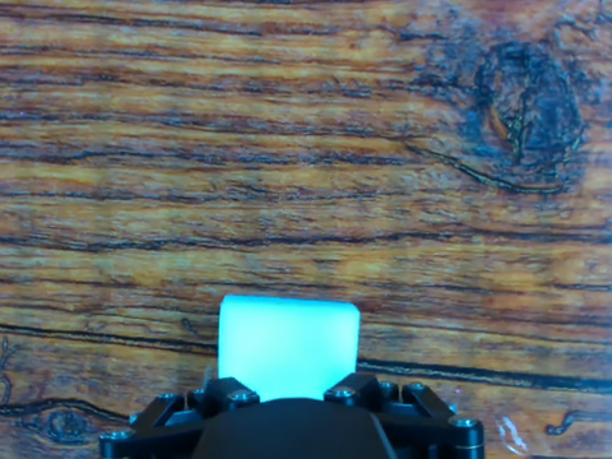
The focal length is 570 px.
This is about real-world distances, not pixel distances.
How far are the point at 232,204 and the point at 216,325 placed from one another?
64 millimetres

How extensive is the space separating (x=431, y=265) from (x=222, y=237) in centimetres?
11.1

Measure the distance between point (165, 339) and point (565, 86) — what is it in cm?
24.9

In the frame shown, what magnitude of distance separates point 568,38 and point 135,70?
227mm

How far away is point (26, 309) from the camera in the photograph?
29.3 centimetres

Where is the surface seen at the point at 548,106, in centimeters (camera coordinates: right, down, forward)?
(12.8, -6.5, 30.9)

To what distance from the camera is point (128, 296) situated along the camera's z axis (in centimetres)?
29.6

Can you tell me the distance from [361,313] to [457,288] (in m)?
0.05

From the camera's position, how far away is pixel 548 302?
30.9cm

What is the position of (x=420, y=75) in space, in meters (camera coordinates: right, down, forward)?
(0.060, -0.081, 0.305)

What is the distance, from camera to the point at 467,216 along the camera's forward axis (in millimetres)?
306

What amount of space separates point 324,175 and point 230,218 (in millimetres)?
54

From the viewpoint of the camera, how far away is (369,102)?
0.996 ft

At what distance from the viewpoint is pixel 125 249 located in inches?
11.65

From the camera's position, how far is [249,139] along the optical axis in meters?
0.30

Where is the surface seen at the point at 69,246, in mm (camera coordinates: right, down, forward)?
(-121, 9, 294)

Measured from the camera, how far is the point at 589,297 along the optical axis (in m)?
0.31

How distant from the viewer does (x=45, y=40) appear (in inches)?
11.56
